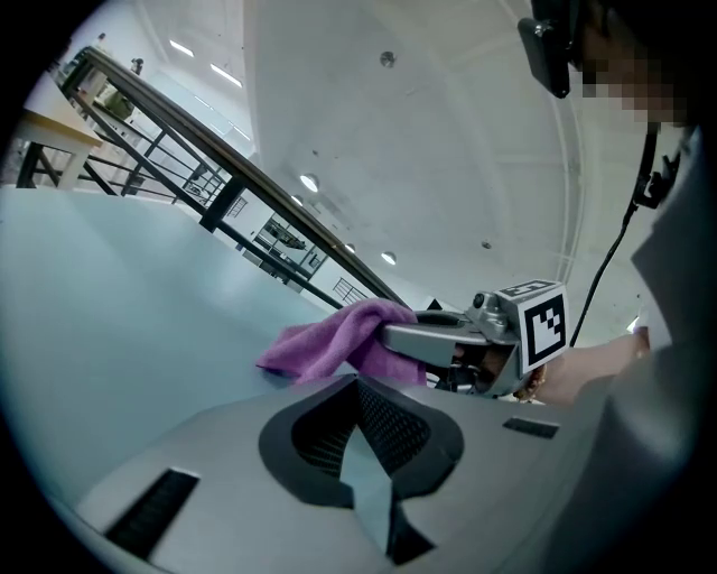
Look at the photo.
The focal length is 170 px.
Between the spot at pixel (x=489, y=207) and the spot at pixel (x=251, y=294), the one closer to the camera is the spot at pixel (x=251, y=294).
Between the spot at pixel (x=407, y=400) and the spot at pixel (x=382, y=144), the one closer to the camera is the spot at pixel (x=407, y=400).
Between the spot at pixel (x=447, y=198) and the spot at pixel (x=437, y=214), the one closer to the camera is the spot at pixel (x=447, y=198).
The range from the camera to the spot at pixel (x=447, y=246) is 12 feet.
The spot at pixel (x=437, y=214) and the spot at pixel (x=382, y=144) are 6 feet apart.
